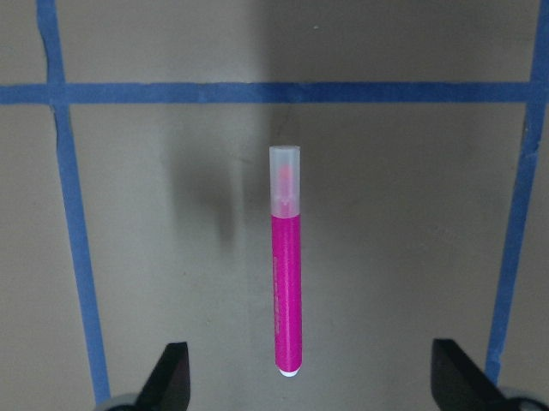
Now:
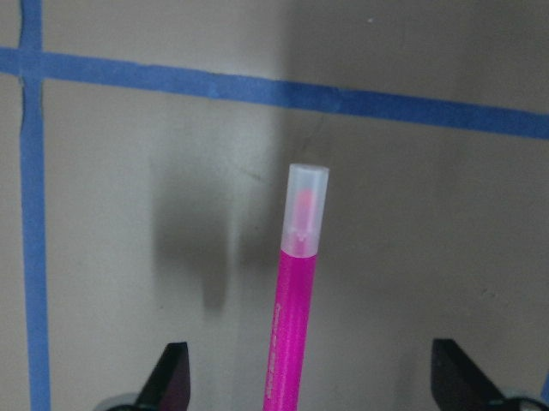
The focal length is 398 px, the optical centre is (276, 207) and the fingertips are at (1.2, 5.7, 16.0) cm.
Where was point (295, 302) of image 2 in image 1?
[288, 254]
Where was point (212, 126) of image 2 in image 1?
[205, 125]
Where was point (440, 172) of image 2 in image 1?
[386, 139]
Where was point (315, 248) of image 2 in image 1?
[297, 209]
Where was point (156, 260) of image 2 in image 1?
[176, 236]
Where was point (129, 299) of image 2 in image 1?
[158, 271]
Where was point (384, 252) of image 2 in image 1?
[353, 206]
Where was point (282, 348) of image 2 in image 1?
[283, 294]
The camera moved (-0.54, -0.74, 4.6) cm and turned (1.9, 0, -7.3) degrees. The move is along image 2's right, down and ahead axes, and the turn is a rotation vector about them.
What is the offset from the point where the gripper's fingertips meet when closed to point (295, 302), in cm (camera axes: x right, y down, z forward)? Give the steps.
Same point in image 1: (288, 254)
Lens distortion: small
With the camera's turn undone = (288, 254) rotated by (-1.9, 0, 7.3) degrees = (281, 269)
Disparity in y = 269 - 302 = -33 px
Pixels from centre = 269 - 207 = 62 px
Depth = (focal length * move down - pixels from centre * move ahead) / disparity = (398 * (-0.74) - 62 * 4.6) / (-33) = (-294.52 - 285.2) / (-33) = -579.72 / (-33) = 17.6 cm
Right of the camera = (x - centre x) * depth / focal length = (295 - 276) * 17.6 / 398 = 0.8 cm
Down from the camera = (y - centre y) * depth / focal length = (302 - 207) * 17.6 / 398 = 4.2 cm
From the fingertips = (right, down, depth) - fingertips = (0.8, 4.2, 17.6) - (1.2, 5.7, 16.0) = (-0.4, -1.5, 1.6) cm
Would the fingertips close on that exact spot? no
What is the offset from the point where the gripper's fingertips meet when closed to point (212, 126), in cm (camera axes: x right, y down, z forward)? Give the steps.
Same point in image 1: (205, 125)
Lens distortion: small
With the camera's turn undone = (205, 125) rotated by (-1.9, 0, 7.3) degrees = (216, 130)
Disparity in x = 216 - 212 = 4 px, too small to triangulate
Estimated depth: about 16.1 cm
Right of the camera = (x - centre x) * depth / focal length = (212 - 276) * 16.1 / 398 = -2.6 cm
Down from the camera = (y - centre y) * depth / focal length = (126 - 207) * 16.1 / 398 = -3.3 cm
From the fingertips = (right, down, depth) - fingertips = (-2.6, -3.3, 16.1) - (1.2, 5.7, 16.0) = (-3.8, -9.0, 0.1) cm
Would the fingertips close on that exact spot? no
